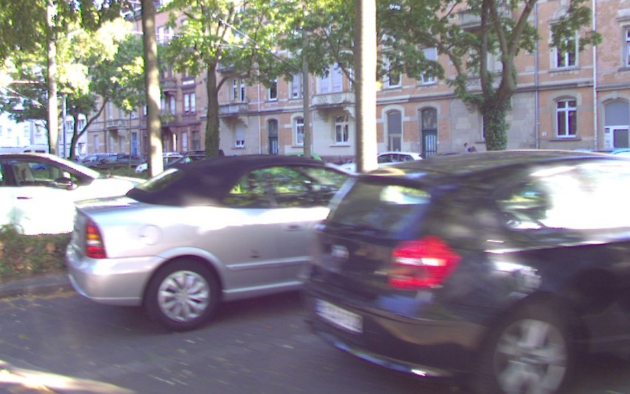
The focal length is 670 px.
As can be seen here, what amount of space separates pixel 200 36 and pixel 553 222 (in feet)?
103

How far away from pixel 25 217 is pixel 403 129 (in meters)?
36.6

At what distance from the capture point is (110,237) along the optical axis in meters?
5.29

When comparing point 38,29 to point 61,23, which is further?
point 61,23

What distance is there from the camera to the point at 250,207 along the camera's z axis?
5792 mm

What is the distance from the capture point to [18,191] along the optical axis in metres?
9.82

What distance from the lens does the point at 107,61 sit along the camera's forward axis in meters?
49.2

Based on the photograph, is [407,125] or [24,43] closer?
[24,43]

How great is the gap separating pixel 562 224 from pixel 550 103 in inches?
1399

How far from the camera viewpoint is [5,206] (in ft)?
32.0

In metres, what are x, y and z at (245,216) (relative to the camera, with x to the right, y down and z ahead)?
(-0.59, 0.16, 5.73)

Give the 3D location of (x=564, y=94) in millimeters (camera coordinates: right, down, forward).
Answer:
(13366, -5409, 36464)

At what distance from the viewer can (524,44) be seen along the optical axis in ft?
83.1

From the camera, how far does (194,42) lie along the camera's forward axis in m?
30.9

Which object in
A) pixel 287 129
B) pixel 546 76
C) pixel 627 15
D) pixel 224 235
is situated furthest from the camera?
pixel 287 129

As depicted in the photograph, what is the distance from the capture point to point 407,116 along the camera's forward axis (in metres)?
44.4

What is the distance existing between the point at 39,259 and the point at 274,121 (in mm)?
47210

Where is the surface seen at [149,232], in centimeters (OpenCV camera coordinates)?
(-134, 28, 539)

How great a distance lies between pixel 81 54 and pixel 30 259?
44.0 metres

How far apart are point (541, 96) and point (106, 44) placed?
29.6m

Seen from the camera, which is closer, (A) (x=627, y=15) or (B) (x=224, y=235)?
(B) (x=224, y=235)

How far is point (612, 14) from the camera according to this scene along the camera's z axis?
34319 mm

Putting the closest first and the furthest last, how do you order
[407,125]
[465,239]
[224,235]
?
1. [465,239]
2. [224,235]
3. [407,125]
